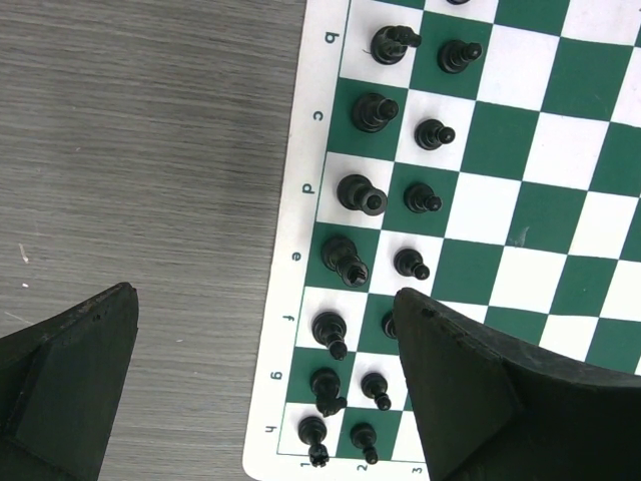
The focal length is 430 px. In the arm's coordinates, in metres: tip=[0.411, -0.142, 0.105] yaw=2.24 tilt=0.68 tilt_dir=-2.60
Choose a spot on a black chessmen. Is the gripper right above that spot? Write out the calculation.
Black chessmen: at (394, 39)
Going straight down, the gripper lands at: (250, 245)
Offset right in the picture ≈ 0.063 m
Offset up in the picture ≈ 0.098 m
Picture right, in the arm's axes = (cos(yaw), sin(yaw)) = (cos(2.24), sin(2.24)) = (-0.620, 0.784)
Picture up, in the arm's axes = (-sin(yaw), cos(yaw)) = (-0.784, -0.620)
Move = offset right × picture right + offset up × picture up = 0.063 × (-0.620, 0.784) + 0.098 × (-0.784, -0.620) = (-0.116, -0.011) m
New position = tip + move = (0.411, -0.142) + (-0.116, -0.011) = (0.295, -0.153) m
Distance to move = √((-0.116)² + (-0.011)²) = 0.117 m
Lined up (within 0.02 m)? 0.117 ≥ 0.02, so no
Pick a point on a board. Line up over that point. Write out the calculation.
Board: at (556, 243)
Going straight down, the gripper lands at: (250, 245)
Offset right in the picture ≈ 0.175 m
Offset up in the picture ≈ -0.001 m
Picture right, in the arm's axes = (cos(yaw), sin(yaw)) = (cos(2.24), sin(2.24)) = (-0.620, 0.784)
Picture up, in the arm's axes = (-sin(yaw), cos(yaw)) = (-0.784, -0.620)
Move = offset right × picture right + offset up × picture up = 0.175 × (-0.620, 0.784) + (-0.001) × (-0.784, -0.620) = (-0.108, 0.138) m
New position = tip + move = (0.411, -0.142) + (-0.108, 0.138) = (0.303, -0.004) m
Distance to move = √((-0.108)² + 0.138²) = 0.175 m
Already lined up (within 0.02 m)? 0.175 ≥ 0.02, so no
